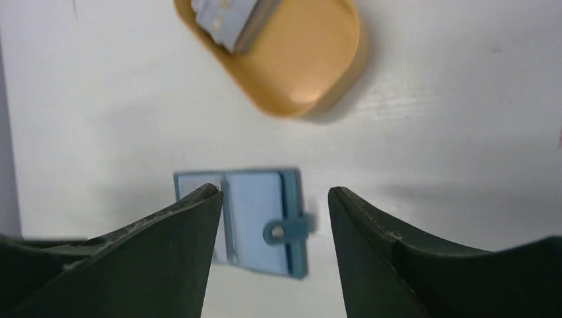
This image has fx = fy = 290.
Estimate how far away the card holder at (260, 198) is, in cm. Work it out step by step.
Actual span ≈ 9.8 cm
Edges: (241, 170), (241, 267)
Span in the image = 267 - 170 = 97 px
Depth = focal length × actual span / span in the image = 290 × 9.8 / 97 = 29.3 cm
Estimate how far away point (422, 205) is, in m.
0.21
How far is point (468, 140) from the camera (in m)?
0.20
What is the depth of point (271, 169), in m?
0.27
